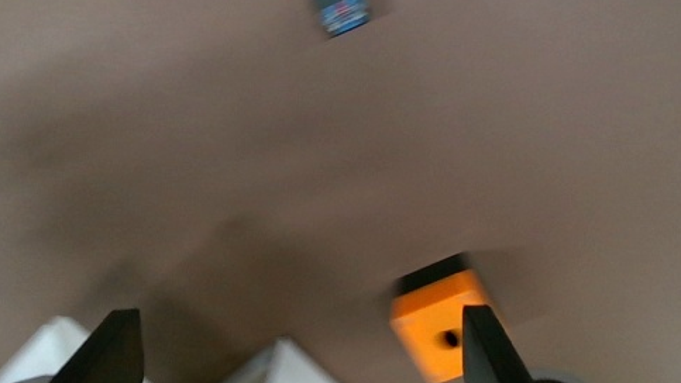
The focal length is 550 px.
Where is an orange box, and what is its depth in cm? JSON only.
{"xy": [434, 294], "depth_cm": 48.4}
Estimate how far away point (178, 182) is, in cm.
53.6
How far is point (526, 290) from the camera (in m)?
0.525
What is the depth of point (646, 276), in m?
0.504
